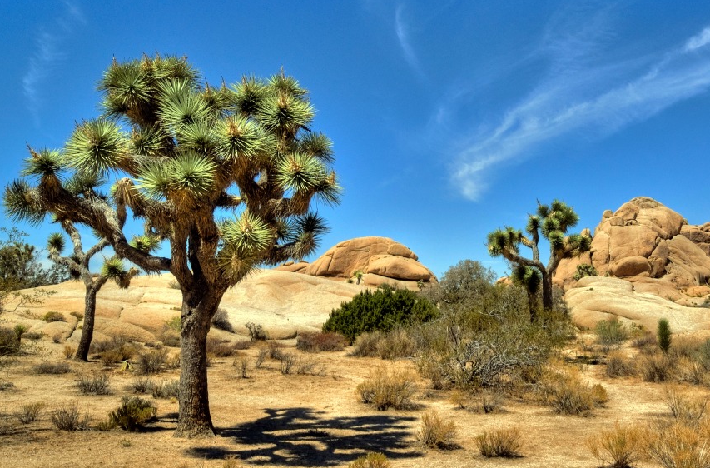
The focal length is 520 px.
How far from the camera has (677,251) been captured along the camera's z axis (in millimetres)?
55537

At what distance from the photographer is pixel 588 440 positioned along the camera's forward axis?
722 centimetres

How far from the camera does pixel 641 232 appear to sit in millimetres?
55808

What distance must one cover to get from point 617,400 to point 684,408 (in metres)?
2.82

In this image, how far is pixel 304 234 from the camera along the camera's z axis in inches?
402

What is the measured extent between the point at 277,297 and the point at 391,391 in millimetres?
24484

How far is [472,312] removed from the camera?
562 inches

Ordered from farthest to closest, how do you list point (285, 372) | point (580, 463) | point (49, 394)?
point (285, 372) → point (49, 394) → point (580, 463)

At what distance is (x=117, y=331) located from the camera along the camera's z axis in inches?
886

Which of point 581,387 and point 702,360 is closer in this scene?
point 581,387

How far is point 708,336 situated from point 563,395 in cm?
1226

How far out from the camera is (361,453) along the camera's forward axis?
321 inches

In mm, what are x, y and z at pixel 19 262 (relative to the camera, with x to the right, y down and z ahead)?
(-6921, 594, 11071)

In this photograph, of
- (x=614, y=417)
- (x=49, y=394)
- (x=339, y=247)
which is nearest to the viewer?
(x=614, y=417)

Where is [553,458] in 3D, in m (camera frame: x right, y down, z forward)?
(2.89, 3.28, 7.40)

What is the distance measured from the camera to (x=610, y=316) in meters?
28.2

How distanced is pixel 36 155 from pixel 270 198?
12.5 ft

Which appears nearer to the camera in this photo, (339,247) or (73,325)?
(73,325)

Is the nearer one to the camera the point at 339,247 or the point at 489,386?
the point at 489,386

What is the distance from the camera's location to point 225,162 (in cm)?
879

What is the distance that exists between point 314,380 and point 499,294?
10.3 metres

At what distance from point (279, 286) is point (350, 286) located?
5732 millimetres

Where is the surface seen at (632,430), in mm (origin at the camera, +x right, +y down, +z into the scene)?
(3830, 2722, 6947)
